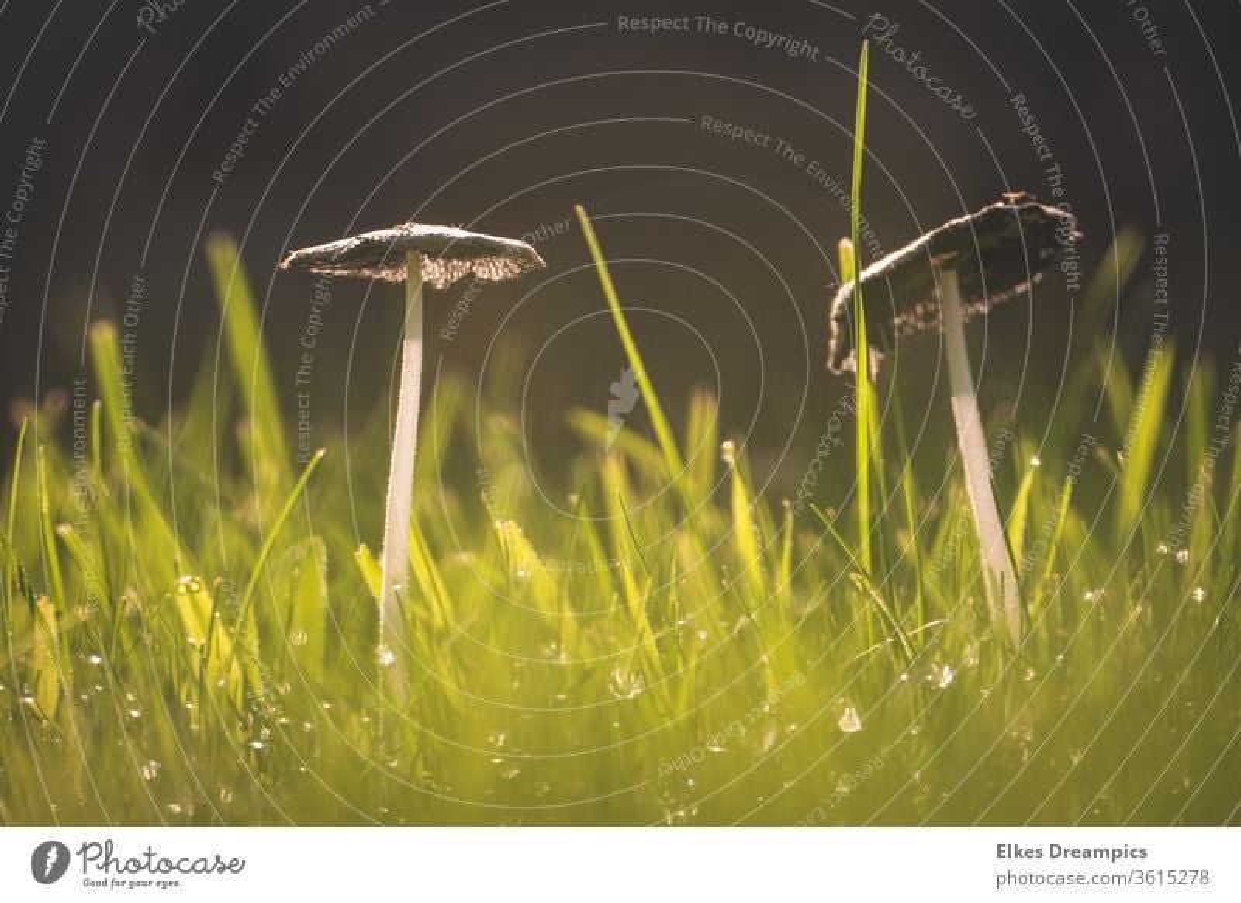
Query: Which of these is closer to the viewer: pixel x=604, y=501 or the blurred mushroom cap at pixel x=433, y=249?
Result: The blurred mushroom cap at pixel x=433, y=249 is nearer.
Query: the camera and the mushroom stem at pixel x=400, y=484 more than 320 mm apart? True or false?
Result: false
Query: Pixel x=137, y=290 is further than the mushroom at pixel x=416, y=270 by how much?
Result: Approximately 29 mm.
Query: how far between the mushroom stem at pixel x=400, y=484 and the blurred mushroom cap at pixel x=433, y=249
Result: They're about 24 mm apart.
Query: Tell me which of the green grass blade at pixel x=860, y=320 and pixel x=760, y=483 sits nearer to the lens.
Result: The green grass blade at pixel x=860, y=320 is closer to the camera.
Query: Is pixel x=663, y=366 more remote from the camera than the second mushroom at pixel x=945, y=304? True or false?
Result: true
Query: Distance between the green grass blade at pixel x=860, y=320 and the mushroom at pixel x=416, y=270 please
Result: Roughly 46 mm in a straight line.
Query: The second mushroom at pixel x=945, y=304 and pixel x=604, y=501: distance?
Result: Somewhere around 48 mm.
